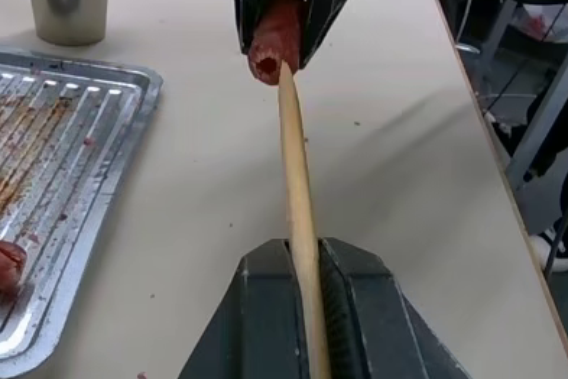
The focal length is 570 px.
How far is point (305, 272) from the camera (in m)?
0.089
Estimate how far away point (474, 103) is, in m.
0.413
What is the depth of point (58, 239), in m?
0.234
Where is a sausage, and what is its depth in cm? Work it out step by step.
Pixel: (273, 32)
Edge pixels: (257, 22), (301, 35)
Size in pixels = sqrt((301 - 257)**2 + (35 - 22)**2) = 46 px
Real size ~ 1.3 cm
Distance = focal length * real size / size in pixels = 570 * 1.3 / 46 = 16.1 cm
